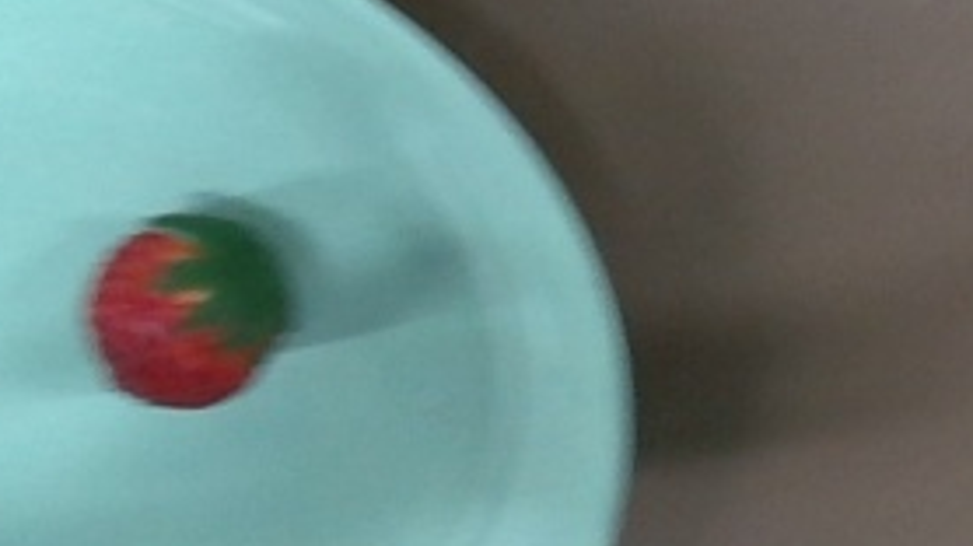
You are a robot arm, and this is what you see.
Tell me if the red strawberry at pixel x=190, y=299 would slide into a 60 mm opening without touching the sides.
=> yes
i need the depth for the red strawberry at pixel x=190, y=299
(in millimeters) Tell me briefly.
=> Approximately 215 mm.
